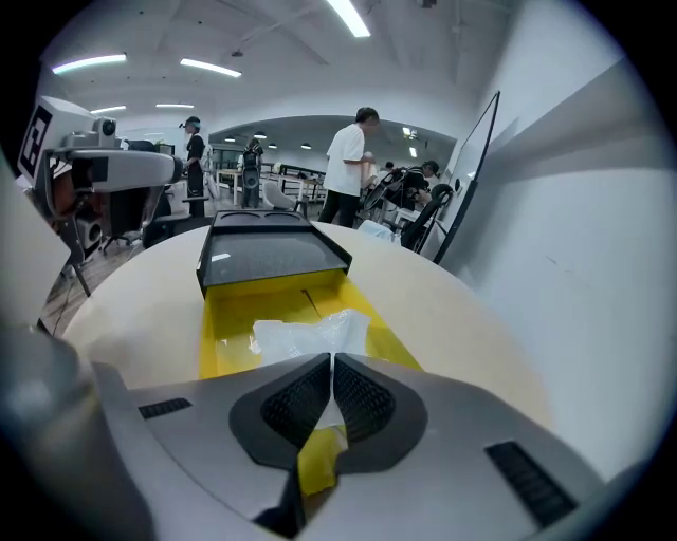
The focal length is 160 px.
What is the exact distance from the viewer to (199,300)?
0.196m

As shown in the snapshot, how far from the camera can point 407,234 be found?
127.6 cm

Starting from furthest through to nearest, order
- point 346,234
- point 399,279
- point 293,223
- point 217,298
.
point 346,234, point 399,279, point 293,223, point 217,298

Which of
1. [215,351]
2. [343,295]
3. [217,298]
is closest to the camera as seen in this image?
[215,351]

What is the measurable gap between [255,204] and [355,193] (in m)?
2.662

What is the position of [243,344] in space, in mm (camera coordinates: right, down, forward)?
(-106, 83, 161)

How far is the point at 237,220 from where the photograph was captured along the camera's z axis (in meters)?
0.277

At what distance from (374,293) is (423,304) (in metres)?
0.117

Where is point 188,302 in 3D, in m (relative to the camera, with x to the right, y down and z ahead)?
(-0.219, 0.043, 0.186)

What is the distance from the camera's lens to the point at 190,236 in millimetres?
338

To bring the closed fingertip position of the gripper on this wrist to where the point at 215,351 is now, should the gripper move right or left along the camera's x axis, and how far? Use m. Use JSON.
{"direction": "left", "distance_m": 0.126}

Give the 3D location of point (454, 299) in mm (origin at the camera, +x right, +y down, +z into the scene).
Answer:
(324, 71, 375)

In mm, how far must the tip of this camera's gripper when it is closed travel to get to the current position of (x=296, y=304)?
134

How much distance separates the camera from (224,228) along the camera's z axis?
24.1cm

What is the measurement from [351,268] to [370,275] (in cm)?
4.8

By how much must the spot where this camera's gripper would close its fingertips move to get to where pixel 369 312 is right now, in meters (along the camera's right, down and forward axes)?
(0.053, -0.001, 0.103)

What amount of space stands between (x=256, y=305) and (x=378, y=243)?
1.613ft

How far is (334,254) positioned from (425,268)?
0.377 meters

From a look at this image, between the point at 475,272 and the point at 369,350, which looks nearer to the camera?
the point at 369,350

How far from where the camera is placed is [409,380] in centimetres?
6.1

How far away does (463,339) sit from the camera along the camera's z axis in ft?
0.829

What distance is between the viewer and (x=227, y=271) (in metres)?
0.175

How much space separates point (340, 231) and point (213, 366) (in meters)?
0.553

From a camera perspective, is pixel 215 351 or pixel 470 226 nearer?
pixel 215 351

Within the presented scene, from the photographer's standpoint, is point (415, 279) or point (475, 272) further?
point (475, 272)

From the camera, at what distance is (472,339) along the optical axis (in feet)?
0.847

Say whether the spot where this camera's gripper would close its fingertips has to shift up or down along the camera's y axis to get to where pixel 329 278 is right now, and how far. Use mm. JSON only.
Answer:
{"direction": "up", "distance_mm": 45}
